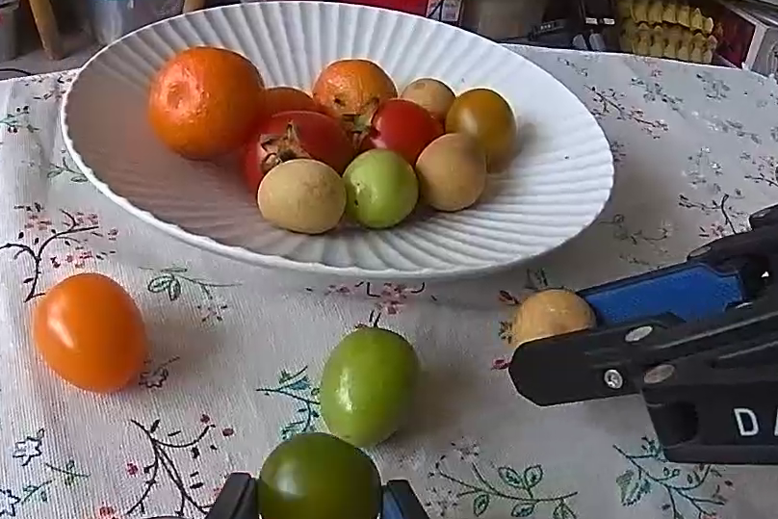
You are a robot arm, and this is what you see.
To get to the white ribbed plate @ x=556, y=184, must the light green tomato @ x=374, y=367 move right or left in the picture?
right
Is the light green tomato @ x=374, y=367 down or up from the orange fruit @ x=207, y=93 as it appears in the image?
down
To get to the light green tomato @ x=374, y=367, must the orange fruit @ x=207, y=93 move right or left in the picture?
right
